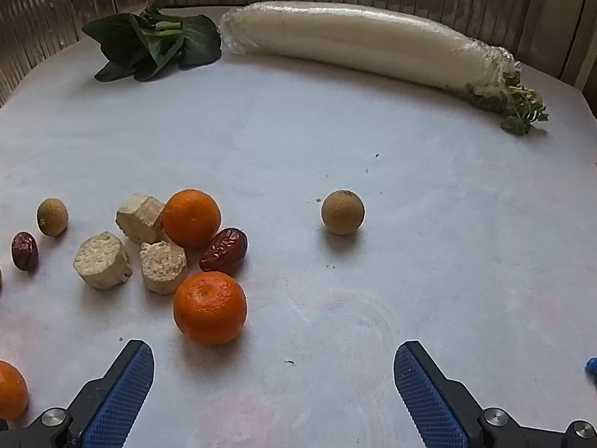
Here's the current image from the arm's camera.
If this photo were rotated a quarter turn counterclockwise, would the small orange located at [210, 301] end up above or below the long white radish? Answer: below
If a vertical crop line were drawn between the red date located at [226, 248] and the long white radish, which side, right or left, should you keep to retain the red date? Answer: left
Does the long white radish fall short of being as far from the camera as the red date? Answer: no
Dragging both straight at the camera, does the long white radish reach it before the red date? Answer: no
